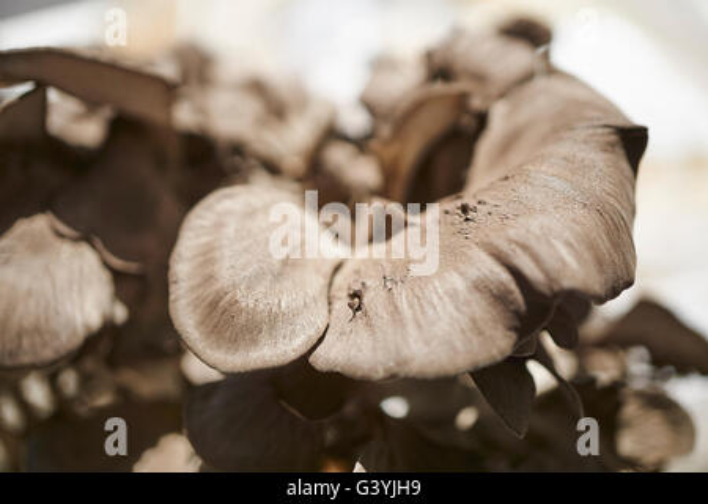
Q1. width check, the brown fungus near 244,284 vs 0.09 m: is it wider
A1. no

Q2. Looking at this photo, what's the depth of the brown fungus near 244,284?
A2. 0.193 m

